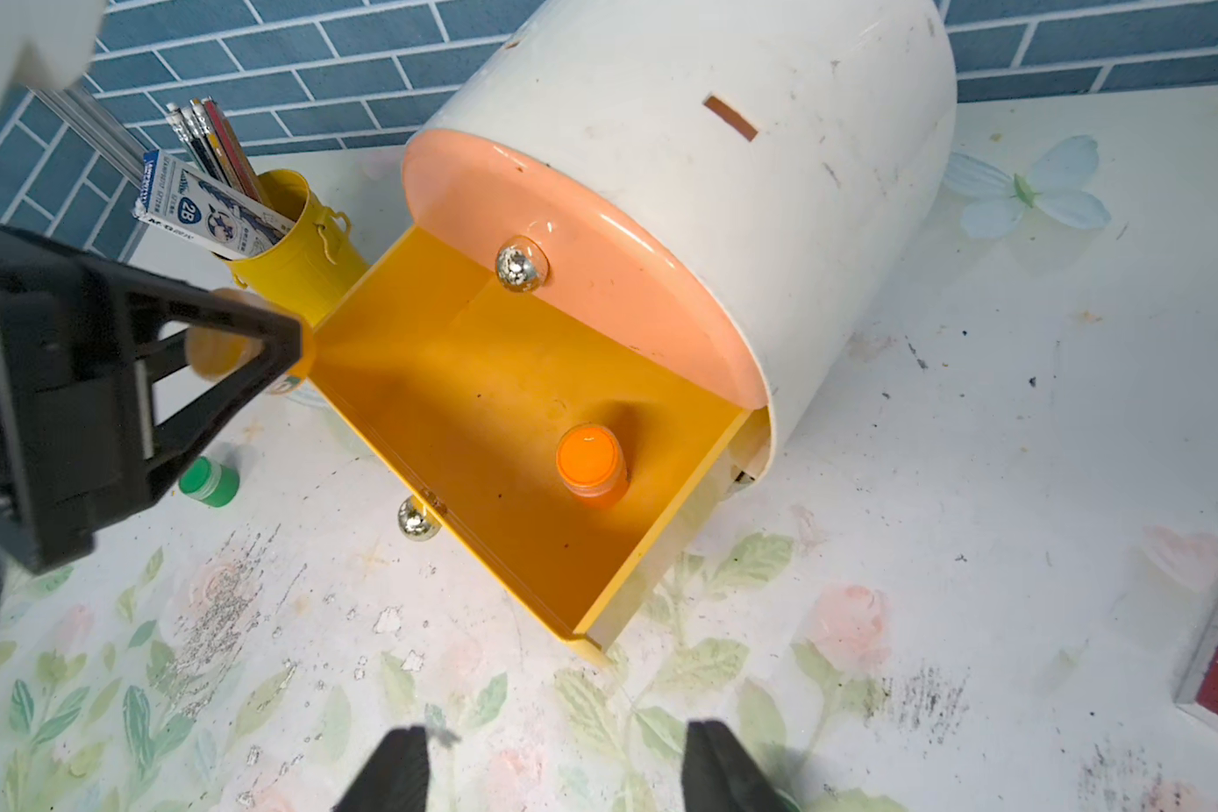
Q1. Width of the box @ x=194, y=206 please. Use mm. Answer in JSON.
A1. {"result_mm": 48}

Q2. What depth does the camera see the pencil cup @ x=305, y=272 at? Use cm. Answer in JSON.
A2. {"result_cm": 49.0}

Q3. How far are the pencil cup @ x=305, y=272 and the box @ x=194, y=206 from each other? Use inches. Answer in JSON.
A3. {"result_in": 3.5}

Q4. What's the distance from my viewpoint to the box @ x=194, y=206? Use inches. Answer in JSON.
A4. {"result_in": 17.0}

